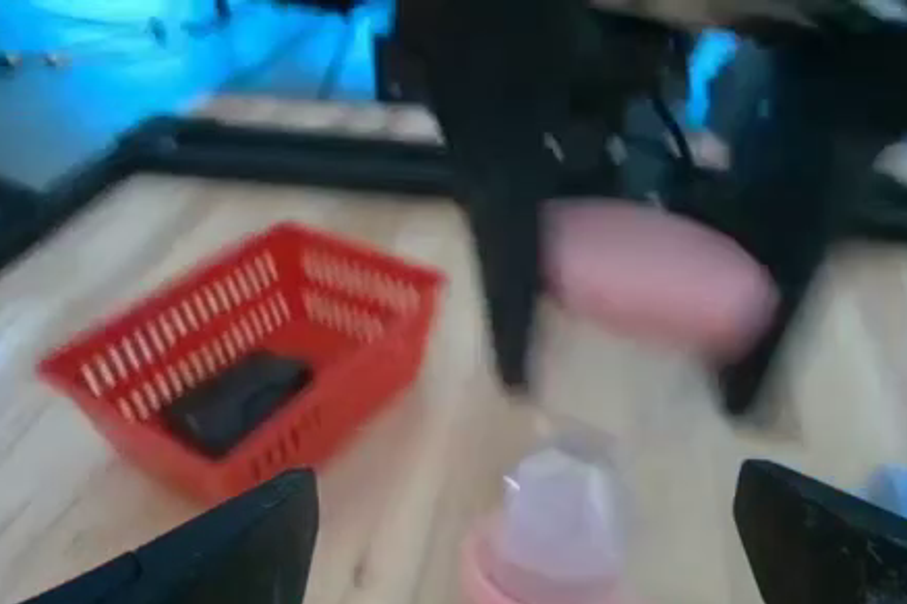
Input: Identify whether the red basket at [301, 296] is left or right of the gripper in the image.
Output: left
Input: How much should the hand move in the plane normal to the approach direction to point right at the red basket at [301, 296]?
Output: 11.1 centimetres to the left; 3.1 centimetres down
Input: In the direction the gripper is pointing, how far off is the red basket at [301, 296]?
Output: 28.1 centimetres
